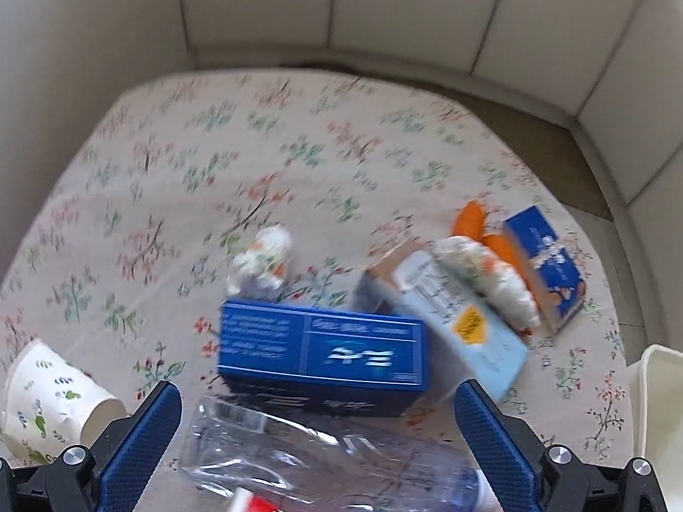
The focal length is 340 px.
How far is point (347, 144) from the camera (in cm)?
29.2
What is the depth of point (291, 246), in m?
0.250
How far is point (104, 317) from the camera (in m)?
0.219
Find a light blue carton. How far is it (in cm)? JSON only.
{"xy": [462, 329], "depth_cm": 19.6}
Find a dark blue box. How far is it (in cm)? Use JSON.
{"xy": [320, 351], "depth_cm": 16.5}
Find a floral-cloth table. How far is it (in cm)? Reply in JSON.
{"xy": [210, 164], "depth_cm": 27.2}
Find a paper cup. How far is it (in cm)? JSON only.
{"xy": [51, 400], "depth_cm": 14.4}
